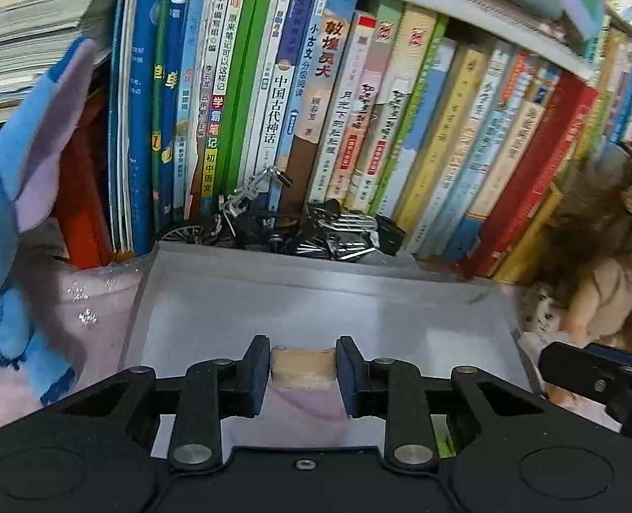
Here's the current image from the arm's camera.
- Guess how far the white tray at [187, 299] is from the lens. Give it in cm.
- Close to 26.8 cm.
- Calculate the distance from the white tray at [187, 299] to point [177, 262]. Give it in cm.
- My estimate is 3.0 cm.
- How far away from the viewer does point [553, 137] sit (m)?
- I'd estimate 0.261 m.
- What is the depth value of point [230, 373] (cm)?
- It's roughly 10.2 cm from the lens.
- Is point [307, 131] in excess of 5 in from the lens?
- Yes.
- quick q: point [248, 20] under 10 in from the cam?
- Yes.
